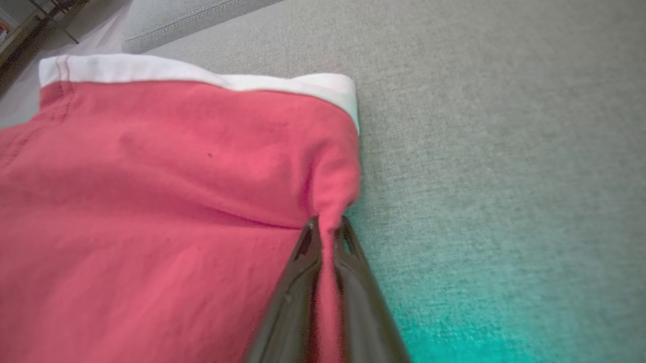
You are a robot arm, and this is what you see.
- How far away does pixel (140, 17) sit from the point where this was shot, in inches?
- approx. 17.3 in
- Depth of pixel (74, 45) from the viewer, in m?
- approx. 1.537 m
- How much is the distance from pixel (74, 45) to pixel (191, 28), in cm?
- approx. 191.0 cm
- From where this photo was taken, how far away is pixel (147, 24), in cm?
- approx. 42.2 cm
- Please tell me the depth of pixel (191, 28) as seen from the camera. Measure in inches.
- approx. 15.4 in
